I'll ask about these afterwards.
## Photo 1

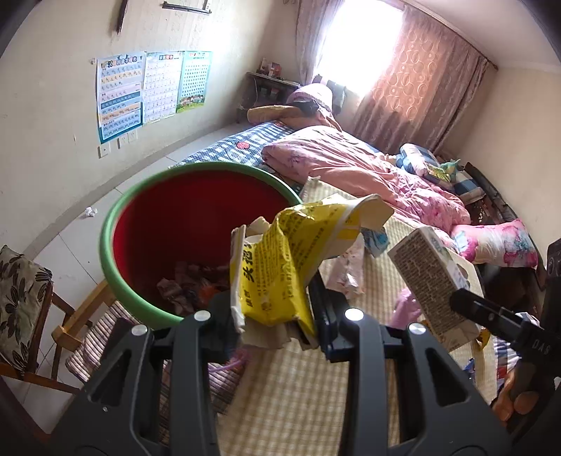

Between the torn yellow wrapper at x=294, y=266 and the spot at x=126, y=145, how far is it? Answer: That's roughly 67 inches.
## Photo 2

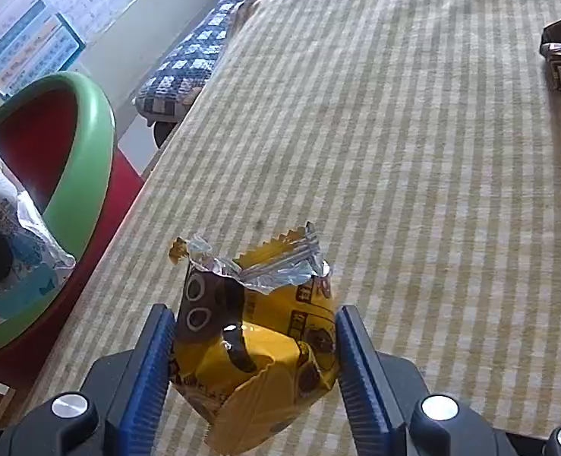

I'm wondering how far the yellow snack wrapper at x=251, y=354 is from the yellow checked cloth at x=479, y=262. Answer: Close to 5 inches.
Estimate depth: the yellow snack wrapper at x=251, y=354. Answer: It's roughly 4 inches from the lens.
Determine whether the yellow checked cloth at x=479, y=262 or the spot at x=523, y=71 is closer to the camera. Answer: The yellow checked cloth at x=479, y=262 is in front.
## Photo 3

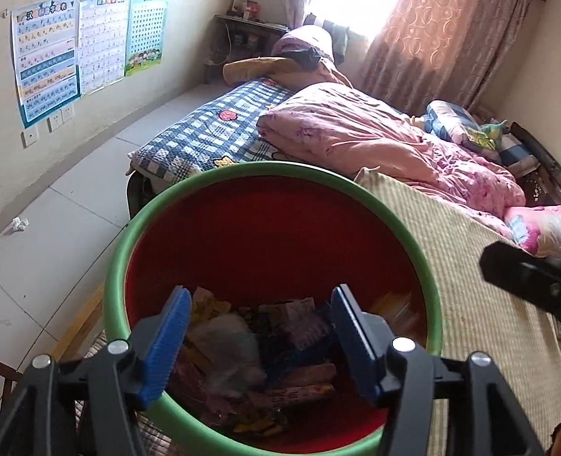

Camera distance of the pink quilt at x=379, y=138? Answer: The depth is 39 inches.
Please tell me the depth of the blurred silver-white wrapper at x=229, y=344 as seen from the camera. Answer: Its depth is about 10 inches.
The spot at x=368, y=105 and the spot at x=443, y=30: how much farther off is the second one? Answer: By about 23 inches.
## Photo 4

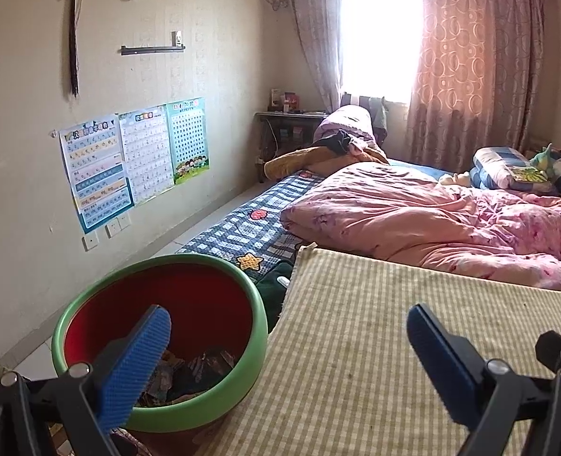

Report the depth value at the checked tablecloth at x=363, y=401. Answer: 10 inches from the camera.
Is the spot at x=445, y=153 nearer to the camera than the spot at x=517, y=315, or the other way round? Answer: The spot at x=517, y=315, by the look of it.
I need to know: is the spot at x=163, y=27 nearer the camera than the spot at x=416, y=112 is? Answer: yes
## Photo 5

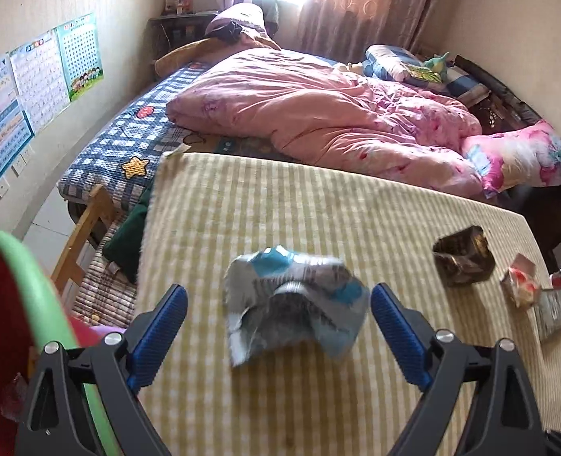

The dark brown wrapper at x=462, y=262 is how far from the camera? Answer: 7 inches or so.
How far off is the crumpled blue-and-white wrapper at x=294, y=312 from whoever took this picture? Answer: 5 inches, roughly.
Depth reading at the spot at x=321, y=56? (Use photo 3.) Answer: Roughly 60 inches.
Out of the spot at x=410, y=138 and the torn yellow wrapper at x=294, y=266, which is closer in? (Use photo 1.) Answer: The torn yellow wrapper at x=294, y=266 sits closer.
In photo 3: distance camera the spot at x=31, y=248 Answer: 35 inches, roughly.
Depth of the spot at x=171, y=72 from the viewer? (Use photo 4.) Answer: Estimated at 64 inches.
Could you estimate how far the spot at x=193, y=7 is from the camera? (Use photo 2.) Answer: 80 inches.
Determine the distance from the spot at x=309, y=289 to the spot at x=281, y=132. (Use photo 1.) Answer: My estimate is 60 inches.
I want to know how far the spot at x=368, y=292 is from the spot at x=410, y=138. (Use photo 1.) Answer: The distance is about 108 inches.
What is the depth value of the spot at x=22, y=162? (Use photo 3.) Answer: 35 inches, roughly.
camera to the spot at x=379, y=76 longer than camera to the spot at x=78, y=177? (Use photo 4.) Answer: yes
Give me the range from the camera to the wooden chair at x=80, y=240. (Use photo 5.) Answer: Around 18 inches.
